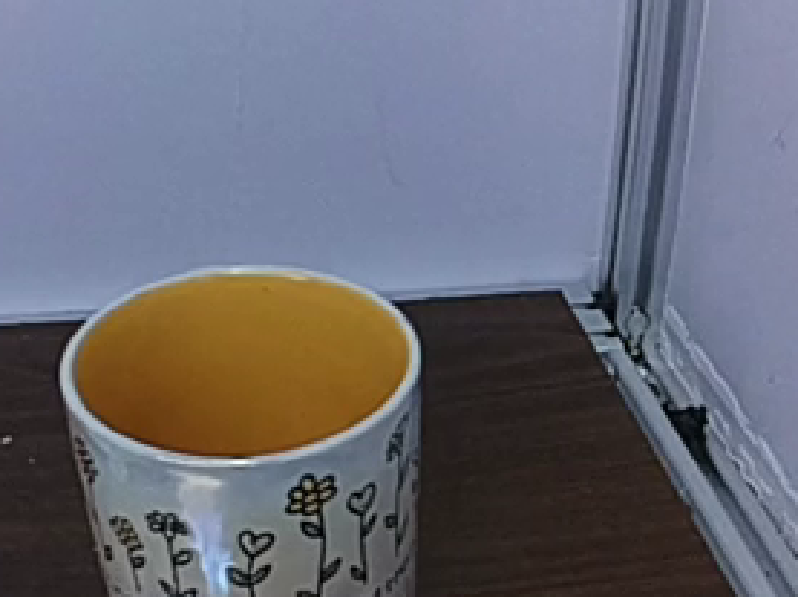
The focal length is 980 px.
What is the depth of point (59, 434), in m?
0.391
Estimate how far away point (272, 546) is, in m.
0.208
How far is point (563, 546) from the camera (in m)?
0.344
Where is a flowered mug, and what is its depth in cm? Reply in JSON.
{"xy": [240, 402], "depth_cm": 27.4}
